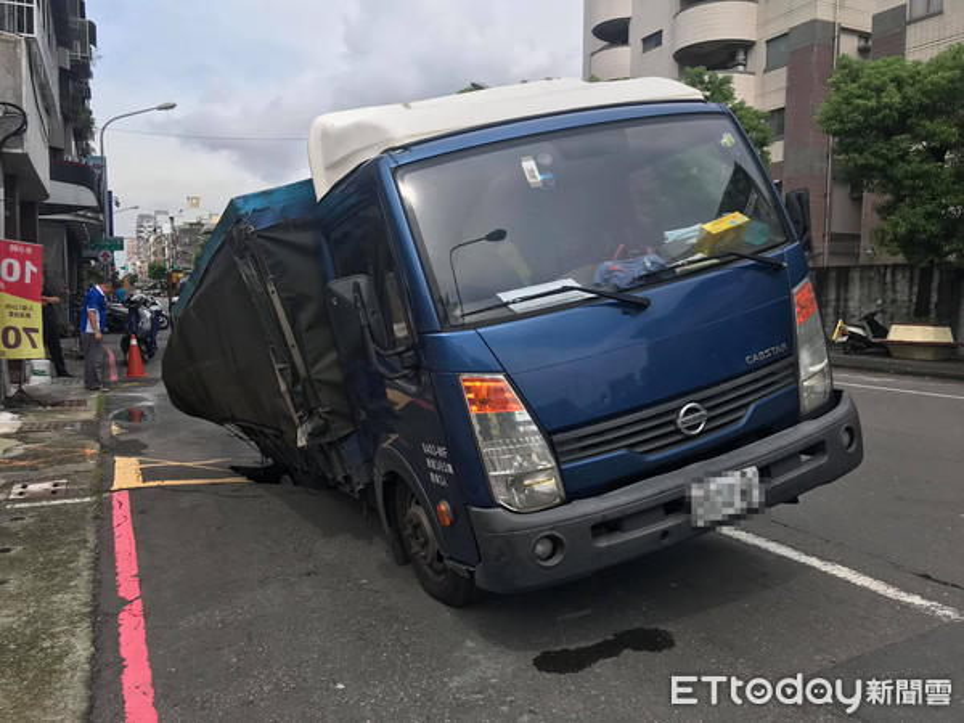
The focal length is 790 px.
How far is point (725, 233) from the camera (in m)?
3.670
